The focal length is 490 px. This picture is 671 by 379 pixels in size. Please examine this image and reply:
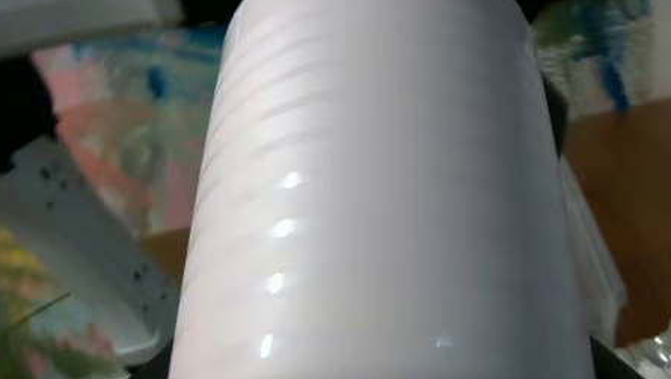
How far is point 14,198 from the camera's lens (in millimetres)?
358

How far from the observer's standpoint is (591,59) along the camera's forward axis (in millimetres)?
840

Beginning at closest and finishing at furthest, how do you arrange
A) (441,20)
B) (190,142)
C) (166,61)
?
(441,20) < (166,61) < (190,142)

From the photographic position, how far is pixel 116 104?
1020 millimetres

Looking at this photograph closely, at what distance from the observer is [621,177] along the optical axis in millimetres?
699

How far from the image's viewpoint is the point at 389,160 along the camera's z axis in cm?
6.7

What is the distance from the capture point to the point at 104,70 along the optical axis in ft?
3.230

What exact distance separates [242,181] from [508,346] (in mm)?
44

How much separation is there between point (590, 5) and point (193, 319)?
0.917 meters

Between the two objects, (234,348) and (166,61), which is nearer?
(234,348)

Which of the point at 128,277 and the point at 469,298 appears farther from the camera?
the point at 128,277

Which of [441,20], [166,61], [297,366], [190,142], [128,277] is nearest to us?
[297,366]

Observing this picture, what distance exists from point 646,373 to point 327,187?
0.061 m

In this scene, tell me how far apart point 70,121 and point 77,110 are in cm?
3.0

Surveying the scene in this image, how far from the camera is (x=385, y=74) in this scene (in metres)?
0.074

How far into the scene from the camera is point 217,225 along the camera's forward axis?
0.076m

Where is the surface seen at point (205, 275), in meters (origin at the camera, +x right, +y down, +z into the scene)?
(-0.019, 0.012, 0.074)

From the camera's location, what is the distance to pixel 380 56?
76 millimetres

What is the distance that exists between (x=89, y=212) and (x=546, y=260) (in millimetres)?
402

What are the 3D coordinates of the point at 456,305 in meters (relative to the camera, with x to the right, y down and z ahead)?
(0.015, 0.014, 0.059)

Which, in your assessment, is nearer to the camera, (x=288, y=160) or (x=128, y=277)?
(x=288, y=160)

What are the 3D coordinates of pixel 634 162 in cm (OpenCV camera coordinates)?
(47.1, -4.3, 72.3)
